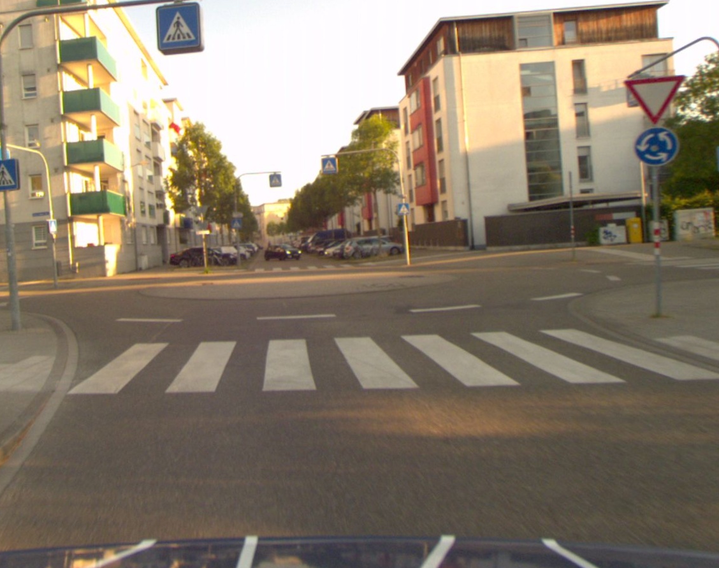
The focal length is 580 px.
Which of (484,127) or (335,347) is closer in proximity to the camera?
(335,347)

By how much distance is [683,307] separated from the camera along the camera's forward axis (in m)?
12.2

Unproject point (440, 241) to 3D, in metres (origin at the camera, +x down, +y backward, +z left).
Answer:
(-3.07, -42.25, -5.20)

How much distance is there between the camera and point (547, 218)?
106ft

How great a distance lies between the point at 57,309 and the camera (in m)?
14.9

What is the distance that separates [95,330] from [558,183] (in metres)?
35.5

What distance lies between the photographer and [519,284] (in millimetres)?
18164

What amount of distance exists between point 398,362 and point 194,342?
3.44 m

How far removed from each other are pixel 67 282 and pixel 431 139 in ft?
85.0

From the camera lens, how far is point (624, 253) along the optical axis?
27991 millimetres

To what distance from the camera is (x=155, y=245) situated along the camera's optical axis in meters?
43.6

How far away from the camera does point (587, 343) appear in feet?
30.0

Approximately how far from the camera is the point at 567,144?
130 ft

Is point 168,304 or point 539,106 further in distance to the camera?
point 539,106

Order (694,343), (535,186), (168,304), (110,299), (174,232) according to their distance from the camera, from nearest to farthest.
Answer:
(694,343) < (168,304) < (110,299) < (535,186) < (174,232)

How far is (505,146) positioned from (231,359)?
34058 mm

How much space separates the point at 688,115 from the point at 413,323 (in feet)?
71.1

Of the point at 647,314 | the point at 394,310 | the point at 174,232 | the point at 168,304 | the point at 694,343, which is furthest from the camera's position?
the point at 174,232

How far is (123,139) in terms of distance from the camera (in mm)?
35571

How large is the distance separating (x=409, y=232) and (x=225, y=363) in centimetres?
4346

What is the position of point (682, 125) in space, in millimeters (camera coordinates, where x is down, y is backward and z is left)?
(-6882, -27548, -13386)

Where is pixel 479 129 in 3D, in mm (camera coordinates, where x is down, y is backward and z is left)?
(-9887, -38581, -7183)

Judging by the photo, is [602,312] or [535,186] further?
[535,186]
